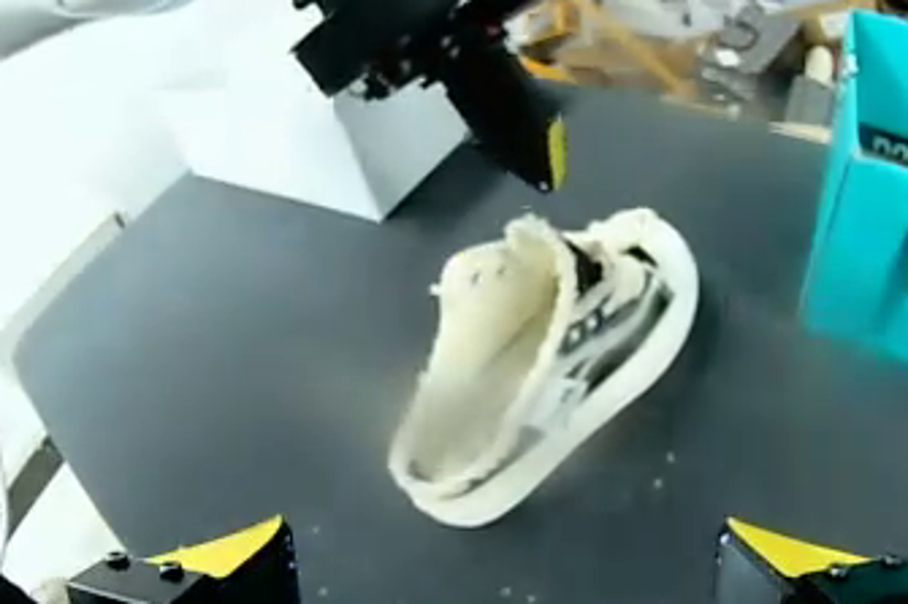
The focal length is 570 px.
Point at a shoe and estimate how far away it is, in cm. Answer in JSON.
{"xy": [556, 326], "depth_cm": 29.0}
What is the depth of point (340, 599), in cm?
31.6
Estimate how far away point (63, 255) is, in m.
0.93
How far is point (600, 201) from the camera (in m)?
0.51
